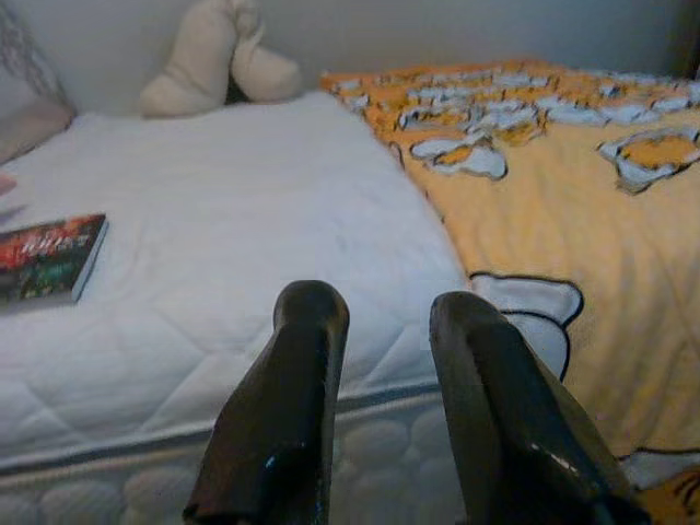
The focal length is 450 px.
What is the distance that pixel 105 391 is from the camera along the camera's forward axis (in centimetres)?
39.8

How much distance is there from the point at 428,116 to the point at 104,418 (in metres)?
0.80

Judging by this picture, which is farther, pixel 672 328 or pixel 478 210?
pixel 478 210

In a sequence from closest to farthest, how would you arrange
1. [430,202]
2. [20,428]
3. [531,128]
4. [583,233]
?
1. [20,428]
2. [583,233]
3. [430,202]
4. [531,128]

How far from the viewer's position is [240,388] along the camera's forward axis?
0.233 ft

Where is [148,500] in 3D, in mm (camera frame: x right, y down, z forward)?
(-190, 219, 418)

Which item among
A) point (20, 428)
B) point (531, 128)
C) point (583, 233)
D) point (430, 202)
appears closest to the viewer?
point (20, 428)

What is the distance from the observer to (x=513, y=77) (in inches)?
49.79

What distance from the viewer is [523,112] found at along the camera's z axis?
0.92 m

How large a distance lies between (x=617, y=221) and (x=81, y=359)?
0.56 meters

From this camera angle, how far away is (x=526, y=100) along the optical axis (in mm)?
1009

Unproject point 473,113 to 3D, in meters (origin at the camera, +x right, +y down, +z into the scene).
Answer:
(0.254, -0.320, 0.943)

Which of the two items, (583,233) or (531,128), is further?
(531,128)

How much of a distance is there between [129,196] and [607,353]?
695 mm

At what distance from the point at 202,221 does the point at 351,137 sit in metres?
0.41

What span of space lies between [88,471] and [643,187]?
0.67 metres

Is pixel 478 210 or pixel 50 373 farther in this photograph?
pixel 478 210

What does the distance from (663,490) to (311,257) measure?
47.6cm

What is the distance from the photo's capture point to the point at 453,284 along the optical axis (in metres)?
0.46

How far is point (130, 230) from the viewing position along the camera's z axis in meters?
0.61

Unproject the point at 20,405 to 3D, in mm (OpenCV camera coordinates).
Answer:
(-289, 122, 391)

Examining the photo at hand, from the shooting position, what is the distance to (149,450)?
0.40 m

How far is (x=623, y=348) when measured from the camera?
1.434ft
